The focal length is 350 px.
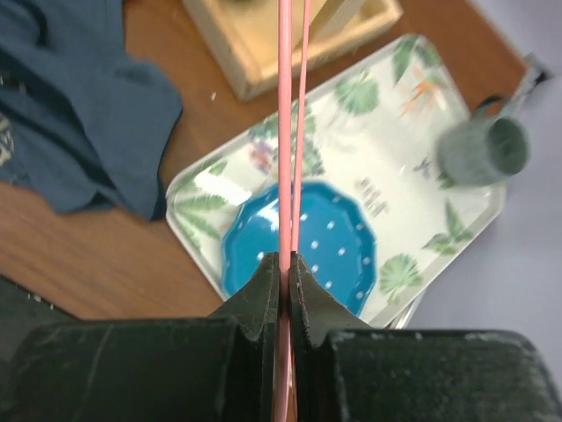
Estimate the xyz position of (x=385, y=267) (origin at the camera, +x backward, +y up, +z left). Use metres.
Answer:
(-0.472, -0.078, -0.143)

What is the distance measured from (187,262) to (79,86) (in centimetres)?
20.5

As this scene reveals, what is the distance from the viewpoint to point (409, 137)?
501 mm

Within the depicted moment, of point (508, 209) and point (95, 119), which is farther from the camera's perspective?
point (508, 209)

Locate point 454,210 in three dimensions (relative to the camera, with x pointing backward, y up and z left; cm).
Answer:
(-51.9, 0.1, -26.4)

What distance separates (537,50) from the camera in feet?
1.989

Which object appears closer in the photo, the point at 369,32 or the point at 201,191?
the point at 201,191

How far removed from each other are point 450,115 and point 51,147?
0.526m

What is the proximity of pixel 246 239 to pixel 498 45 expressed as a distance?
0.544 meters

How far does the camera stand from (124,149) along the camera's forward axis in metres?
0.330

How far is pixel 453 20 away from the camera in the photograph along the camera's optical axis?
0.549 m

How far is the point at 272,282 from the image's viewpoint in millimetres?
104

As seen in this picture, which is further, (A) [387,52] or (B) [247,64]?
(A) [387,52]

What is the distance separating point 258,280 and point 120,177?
0.269 meters

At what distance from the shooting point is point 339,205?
1.433ft

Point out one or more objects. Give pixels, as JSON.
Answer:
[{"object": "hanger", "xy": [285, 131]}]

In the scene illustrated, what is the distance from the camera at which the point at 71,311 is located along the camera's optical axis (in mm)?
359

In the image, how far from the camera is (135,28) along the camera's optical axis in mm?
396
